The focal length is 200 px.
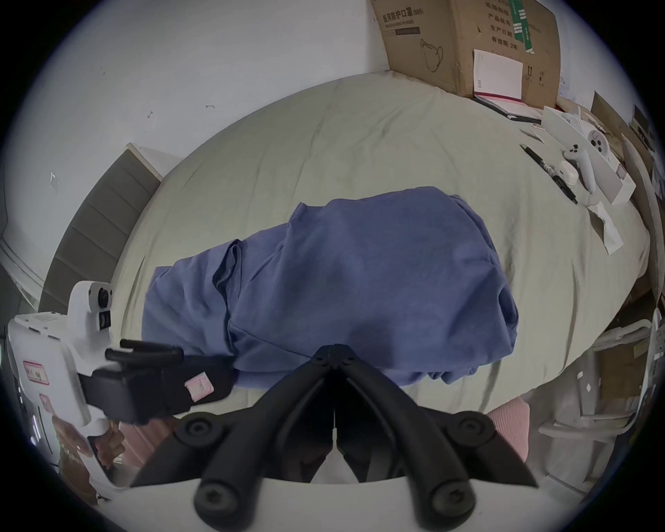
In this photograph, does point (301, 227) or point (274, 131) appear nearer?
point (301, 227)

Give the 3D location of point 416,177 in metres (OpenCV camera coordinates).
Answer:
(0.106, -0.112, 0.216)

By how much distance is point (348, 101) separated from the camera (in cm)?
41.6

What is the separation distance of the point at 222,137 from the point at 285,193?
2.410ft

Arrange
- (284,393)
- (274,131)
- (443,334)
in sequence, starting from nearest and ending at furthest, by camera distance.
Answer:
(284,393) < (443,334) < (274,131)

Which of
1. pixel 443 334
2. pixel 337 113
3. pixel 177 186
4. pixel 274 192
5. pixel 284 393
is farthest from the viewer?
pixel 177 186

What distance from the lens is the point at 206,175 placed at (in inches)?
17.92

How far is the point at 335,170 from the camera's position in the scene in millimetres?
263

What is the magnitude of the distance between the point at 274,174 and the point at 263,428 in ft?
1.146

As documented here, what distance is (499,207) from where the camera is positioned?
16.4 centimetres

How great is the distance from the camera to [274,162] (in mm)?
333

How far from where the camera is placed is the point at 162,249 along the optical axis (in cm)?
35.1

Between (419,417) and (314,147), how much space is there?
1.265 feet

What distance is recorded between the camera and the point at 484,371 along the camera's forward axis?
10.9cm

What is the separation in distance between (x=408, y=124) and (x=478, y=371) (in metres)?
0.381

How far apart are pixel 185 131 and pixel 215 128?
0.196m

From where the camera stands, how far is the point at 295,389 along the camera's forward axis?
6.7 centimetres

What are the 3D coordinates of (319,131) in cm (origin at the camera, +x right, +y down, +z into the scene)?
(-2.7, -28.5, 35.1)

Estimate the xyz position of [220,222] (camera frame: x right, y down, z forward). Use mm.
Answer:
(-190, -74, 296)

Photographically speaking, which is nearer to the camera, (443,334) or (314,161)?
(443,334)

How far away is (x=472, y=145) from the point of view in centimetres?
21.9

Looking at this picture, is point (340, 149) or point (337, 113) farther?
point (337, 113)

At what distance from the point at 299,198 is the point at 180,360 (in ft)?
0.756
